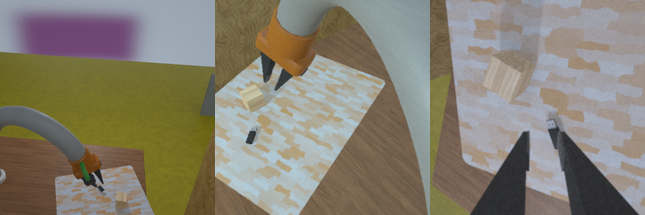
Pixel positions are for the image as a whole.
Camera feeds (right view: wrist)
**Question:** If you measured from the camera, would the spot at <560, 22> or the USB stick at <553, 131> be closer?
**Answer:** The spot at <560, 22>

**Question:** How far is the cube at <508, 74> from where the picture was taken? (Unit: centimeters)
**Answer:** 26 cm

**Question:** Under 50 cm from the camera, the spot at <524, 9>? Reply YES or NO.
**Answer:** YES

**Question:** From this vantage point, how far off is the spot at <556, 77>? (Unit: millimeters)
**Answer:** 281 mm

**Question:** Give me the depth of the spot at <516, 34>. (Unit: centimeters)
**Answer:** 28 cm

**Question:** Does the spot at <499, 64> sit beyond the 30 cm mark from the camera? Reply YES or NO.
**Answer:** NO

